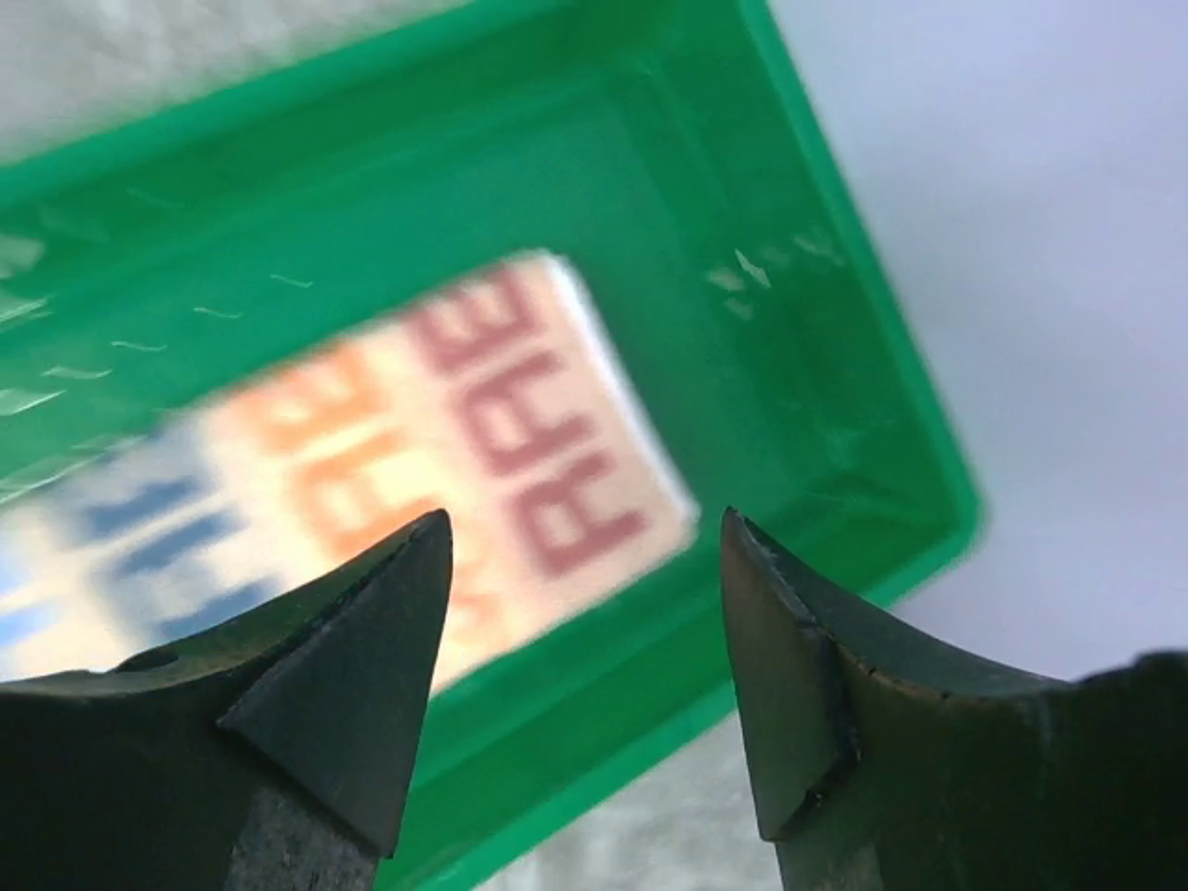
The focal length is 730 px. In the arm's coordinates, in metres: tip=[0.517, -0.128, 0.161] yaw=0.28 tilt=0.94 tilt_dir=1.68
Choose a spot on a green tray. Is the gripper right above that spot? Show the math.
Green tray: at (633, 138)
Where the gripper would land: (522, 508)
Error right in the image ≈ 0.046 m
Error up in the image ≈ 0.150 m
Image right, in the arm's axes = (cos(yaw), sin(yaw)) = (cos(0.28), sin(0.28)) = (0.961, 0.276)
Image up, in the arm's axes = (-sin(yaw), cos(yaw)) = (-0.276, 0.961)
Move = error right × image right + error up × image up = 0.046 × (0.961, 0.276) + 0.150 × (-0.276, 0.961) = (0.003, 0.157) m
New position = tip + move = (0.517, -0.128) + (0.003, 0.157) = (0.520, 0.029) m
Distance to move = √(0.003² + 0.157²) = 0.157 m
Lined up (within 0.02 m)? 0.157 ≥ 0.02, so no
